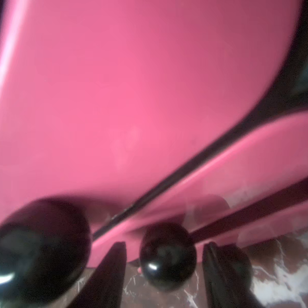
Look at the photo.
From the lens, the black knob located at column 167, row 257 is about eight centimetres away.
